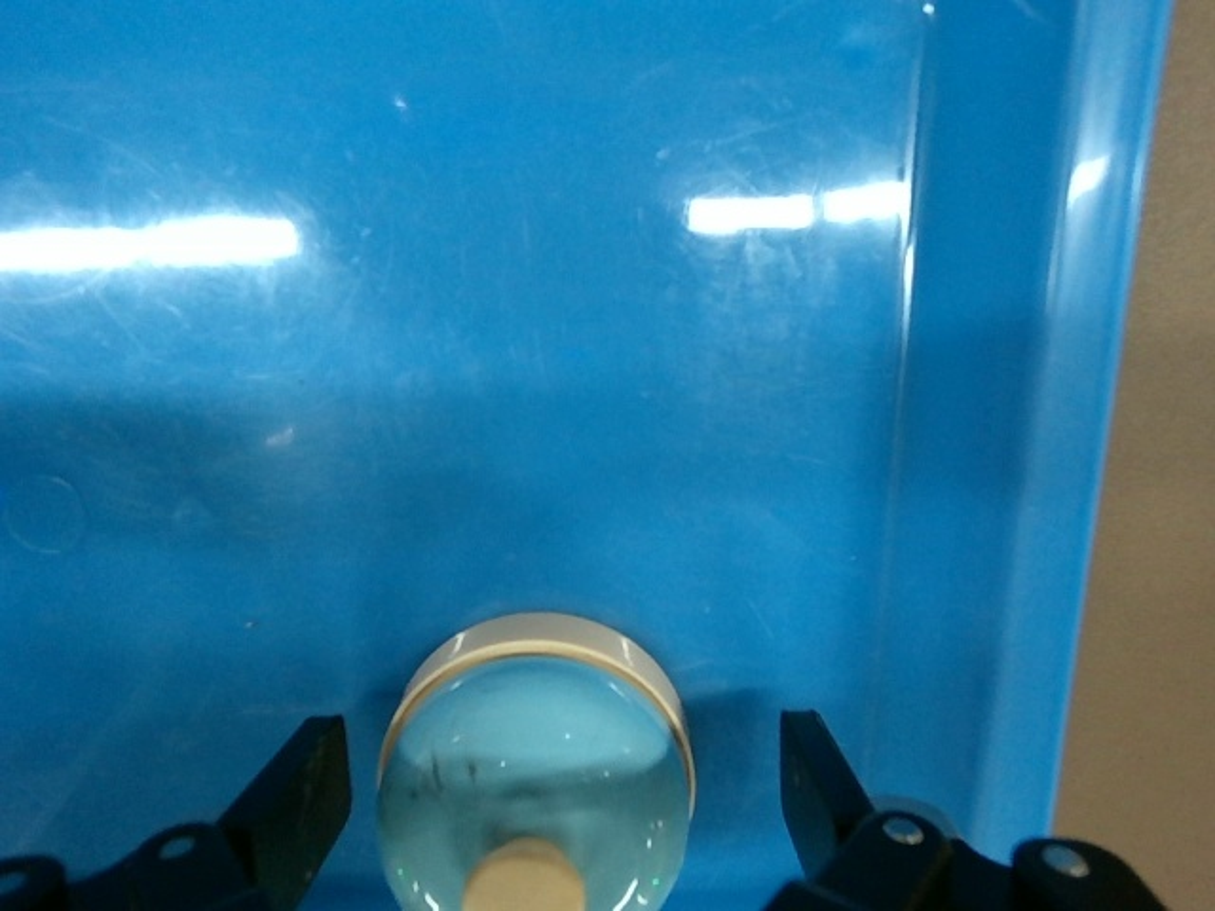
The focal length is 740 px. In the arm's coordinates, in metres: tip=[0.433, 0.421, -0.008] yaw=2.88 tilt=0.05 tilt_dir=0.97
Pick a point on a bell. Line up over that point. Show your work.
Bell: at (536, 779)
Where the gripper would land: (563, 725)
Offset right in the picture ≈ -0.002 m
Offset up in the picture ≈ 0.011 m (measured parallel to the ground, though from here the point appears below the landing spot)
Picture right, in the arm's axes = (cos(yaw), sin(yaw)) = (cos(2.88), sin(2.88)) = (-0.966, 0.259)
Picture up, in the arm's axes = (-sin(yaw), cos(yaw)) = (-0.259, -0.966)
Move = offset right × picture right + offset up × picture up = -0.002 × (-0.966, 0.259) + 0.011 × (-0.259, -0.966) = (-0.001, -0.011) m
New position = tip + move = (0.433, 0.421) + (-0.001, -0.011) = (0.432, 0.410) m
Length of the move = √((-0.001)² + (-0.011)²) = 0.011 m
Lined up already (within 0.02 m)? 0.011 < 0.02, so yes
